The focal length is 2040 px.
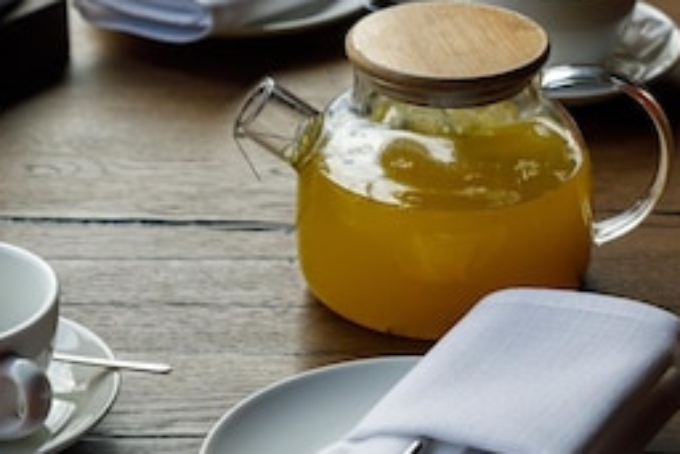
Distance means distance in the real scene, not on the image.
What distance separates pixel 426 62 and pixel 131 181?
0.29m

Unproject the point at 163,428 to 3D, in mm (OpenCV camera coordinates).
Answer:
(-90, 103, 1036)

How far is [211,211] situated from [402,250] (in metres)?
0.22

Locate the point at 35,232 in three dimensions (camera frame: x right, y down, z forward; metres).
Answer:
(-0.18, 0.00, 1.23)

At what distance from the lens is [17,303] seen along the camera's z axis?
1041 millimetres

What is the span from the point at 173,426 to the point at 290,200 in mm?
281

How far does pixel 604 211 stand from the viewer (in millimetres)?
1262

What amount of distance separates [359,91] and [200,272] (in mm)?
148

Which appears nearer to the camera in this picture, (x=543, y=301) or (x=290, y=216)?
(x=543, y=301)

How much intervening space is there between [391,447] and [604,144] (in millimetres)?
479

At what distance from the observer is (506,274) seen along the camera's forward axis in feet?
3.61

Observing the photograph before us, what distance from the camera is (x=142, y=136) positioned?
137 centimetres

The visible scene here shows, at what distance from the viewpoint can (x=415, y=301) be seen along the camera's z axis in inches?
43.4

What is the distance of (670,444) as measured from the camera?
103 cm

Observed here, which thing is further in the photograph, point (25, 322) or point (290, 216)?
point (290, 216)

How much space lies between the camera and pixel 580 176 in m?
1.12

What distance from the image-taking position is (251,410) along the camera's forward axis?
3.31 ft

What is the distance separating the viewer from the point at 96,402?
3.34ft

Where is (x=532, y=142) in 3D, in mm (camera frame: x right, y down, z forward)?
(105, -46, 1122)

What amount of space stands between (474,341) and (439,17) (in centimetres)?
24
